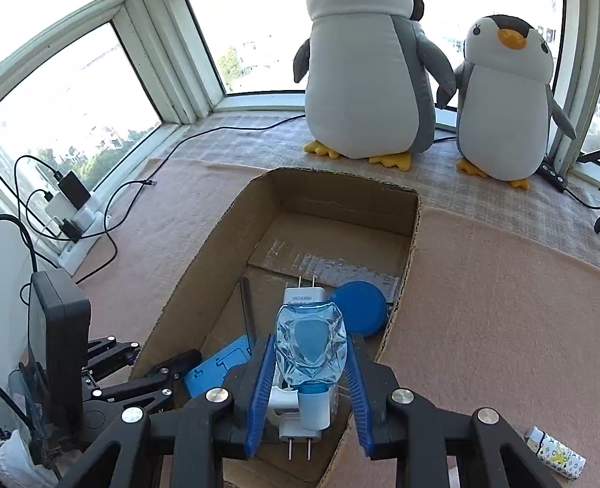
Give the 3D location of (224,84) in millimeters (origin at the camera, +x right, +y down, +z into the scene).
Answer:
(-173, -368, 570)

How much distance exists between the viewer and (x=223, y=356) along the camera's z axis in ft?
0.78

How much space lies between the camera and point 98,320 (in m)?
0.31

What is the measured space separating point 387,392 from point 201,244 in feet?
1.03

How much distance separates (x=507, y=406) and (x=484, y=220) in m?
0.20

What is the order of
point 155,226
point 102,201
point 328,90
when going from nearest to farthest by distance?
point 328,90 < point 155,226 < point 102,201

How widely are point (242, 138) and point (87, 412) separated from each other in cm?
47.1

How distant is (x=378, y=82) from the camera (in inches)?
11.19

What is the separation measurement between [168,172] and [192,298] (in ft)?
1.10

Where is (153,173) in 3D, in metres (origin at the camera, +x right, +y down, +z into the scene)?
(-0.283, -0.141, 0.496)

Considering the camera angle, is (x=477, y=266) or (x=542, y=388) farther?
(x=477, y=266)

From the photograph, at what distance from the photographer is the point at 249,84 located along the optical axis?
550 mm

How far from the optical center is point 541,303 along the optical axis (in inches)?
7.96

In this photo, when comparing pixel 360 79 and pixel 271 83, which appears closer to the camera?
pixel 360 79

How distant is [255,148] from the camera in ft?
1.50

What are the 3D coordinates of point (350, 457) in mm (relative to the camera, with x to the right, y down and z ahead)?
(38, 162, 173)

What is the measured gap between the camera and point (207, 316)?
0.26 metres

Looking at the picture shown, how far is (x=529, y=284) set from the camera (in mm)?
217

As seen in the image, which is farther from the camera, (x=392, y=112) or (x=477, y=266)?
(x=392, y=112)

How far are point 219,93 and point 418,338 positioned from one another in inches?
24.76

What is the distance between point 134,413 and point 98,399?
0.14 metres

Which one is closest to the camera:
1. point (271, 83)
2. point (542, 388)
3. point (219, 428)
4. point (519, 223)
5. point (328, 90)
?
point (219, 428)

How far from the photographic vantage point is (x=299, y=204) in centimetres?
32.2
